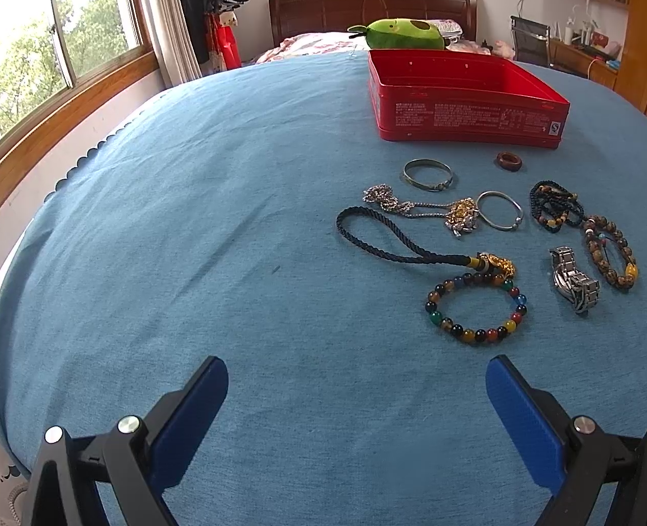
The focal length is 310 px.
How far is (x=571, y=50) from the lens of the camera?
4.754 feet

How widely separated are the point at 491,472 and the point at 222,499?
0.150 metres

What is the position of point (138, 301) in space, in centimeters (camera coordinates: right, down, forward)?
(-15.8, 3.1, 23.2)

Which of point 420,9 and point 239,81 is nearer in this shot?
point 239,81

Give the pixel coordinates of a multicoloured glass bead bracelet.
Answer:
[478, 308]

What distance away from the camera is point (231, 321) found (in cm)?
20.7

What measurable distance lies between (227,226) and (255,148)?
0.133m

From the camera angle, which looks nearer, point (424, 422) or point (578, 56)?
point (424, 422)

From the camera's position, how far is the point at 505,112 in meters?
0.279

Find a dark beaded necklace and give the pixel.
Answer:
(557, 206)

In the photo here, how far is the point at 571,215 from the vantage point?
226 millimetres

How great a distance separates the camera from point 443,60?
0.416 meters

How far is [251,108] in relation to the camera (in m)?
0.451

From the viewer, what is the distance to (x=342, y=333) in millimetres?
190

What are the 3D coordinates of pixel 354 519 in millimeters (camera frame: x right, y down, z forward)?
(12, 131, 121)

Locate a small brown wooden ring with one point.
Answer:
(508, 160)

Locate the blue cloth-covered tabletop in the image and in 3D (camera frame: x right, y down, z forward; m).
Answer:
(202, 295), at (-0.092, 0.024, 0.225)

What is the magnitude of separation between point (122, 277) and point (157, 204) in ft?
0.309

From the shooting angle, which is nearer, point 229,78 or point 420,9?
point 229,78

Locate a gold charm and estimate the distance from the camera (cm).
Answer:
(462, 215), 23.6 cm

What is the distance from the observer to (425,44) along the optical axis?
53.4cm

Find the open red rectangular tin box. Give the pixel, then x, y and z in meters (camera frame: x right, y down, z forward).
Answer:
[463, 96], at (0.142, -0.178, 0.275)

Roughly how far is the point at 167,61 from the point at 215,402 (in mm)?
2105
